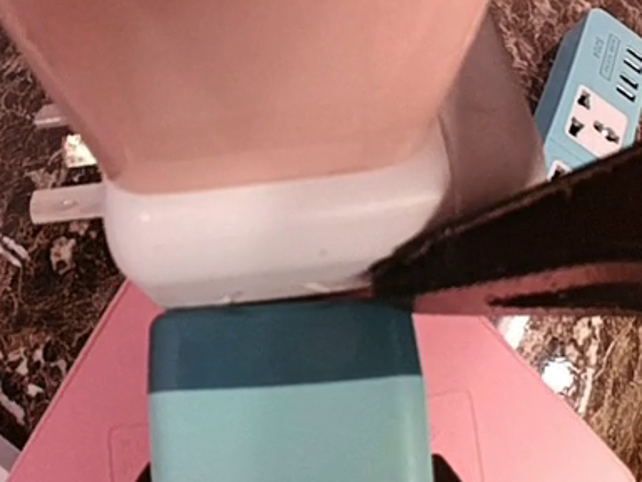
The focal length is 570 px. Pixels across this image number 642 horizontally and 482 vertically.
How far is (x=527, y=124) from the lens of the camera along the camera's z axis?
0.071 meters

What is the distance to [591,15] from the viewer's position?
283 mm

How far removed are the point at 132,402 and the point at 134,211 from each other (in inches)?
2.19

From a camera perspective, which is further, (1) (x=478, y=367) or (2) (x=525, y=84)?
(2) (x=525, y=84)

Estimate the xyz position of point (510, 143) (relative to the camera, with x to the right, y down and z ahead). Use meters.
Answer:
(0.024, -0.012, 0.069)

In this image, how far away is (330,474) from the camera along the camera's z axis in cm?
7.5

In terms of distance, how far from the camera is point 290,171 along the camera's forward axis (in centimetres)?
6.4

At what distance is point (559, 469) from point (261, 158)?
0.096 meters

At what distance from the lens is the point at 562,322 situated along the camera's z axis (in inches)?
10.81

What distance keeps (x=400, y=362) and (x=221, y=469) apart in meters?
0.029

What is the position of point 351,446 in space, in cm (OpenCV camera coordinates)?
(0.4, 2.8, 7.6)

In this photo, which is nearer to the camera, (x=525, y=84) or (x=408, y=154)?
(x=408, y=154)

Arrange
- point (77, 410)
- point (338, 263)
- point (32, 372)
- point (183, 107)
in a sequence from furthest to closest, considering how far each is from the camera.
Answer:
1. point (32, 372)
2. point (77, 410)
3. point (338, 263)
4. point (183, 107)

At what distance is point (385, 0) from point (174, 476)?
2.57 inches

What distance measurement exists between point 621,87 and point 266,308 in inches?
10.77

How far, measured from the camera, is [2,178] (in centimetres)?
24.2

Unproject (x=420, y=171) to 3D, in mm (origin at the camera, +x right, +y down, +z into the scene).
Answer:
(12, -8, 67)

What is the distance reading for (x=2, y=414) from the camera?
0.222 m

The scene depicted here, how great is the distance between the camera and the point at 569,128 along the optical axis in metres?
0.265

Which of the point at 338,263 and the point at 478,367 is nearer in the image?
the point at 338,263

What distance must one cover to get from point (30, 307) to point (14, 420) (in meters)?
0.053

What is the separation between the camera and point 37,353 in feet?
0.757

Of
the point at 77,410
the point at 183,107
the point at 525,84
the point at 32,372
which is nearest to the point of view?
the point at 183,107
